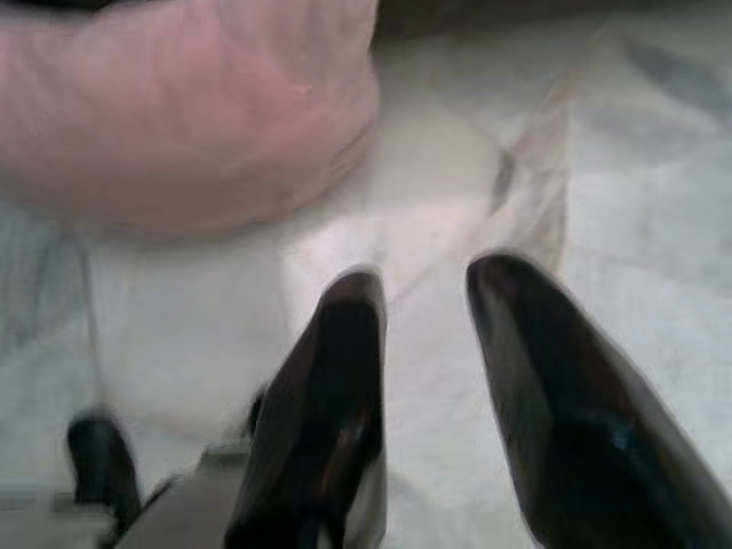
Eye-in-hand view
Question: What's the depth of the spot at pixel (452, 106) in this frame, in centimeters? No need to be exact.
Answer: Depth: 73 cm.

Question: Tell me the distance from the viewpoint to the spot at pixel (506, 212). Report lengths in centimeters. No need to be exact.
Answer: It's roughly 65 cm from the lens.

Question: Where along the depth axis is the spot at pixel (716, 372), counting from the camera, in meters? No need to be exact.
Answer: 0.63 m from the camera.

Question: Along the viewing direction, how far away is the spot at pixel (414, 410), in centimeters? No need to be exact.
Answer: About 61 cm.

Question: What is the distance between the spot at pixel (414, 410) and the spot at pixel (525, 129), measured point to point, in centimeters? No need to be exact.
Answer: They're about 45 cm apart.

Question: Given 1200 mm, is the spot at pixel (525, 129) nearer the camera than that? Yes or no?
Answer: yes

